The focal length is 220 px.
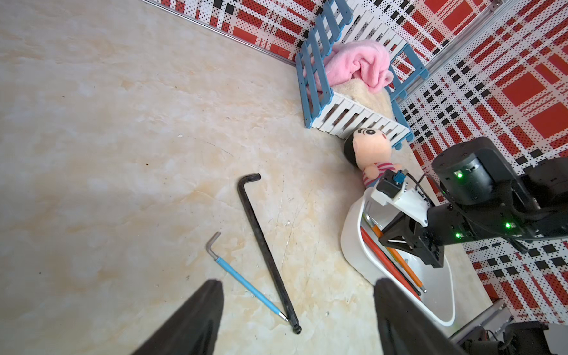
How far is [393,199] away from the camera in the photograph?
336 millimetres

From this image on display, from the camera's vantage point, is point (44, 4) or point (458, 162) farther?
point (44, 4)

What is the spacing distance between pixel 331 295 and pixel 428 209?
8.10 inches

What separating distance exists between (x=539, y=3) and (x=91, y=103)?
3.679ft

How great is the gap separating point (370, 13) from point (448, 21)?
0.286 metres

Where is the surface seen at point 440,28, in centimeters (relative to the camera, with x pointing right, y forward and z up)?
(51.1, 66.3, 45.7)

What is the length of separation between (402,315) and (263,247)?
0.906ft

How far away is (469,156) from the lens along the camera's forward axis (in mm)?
247

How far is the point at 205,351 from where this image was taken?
85mm

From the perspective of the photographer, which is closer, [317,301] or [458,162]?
[458,162]

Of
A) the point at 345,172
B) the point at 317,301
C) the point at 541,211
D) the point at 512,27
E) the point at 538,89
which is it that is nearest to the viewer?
the point at 541,211

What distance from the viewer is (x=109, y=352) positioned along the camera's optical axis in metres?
0.217

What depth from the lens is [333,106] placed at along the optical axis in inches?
19.38

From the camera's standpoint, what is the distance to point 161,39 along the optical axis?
436 mm

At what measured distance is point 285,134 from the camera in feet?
1.595

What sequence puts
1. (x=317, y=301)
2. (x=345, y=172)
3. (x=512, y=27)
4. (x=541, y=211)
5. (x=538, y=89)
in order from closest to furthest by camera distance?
(x=541, y=211) < (x=317, y=301) < (x=345, y=172) < (x=538, y=89) < (x=512, y=27)

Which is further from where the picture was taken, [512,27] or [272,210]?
[512,27]

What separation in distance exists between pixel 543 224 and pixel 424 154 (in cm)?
67.2

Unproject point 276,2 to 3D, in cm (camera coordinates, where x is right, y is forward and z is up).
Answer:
(-1.9, 54.2, 42.2)

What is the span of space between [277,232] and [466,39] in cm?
89.1

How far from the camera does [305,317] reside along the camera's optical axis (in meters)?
0.322

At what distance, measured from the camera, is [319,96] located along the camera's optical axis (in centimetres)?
51.9

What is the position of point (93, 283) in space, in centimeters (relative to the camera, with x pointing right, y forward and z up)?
(-19.1, 23.2, -10.0)
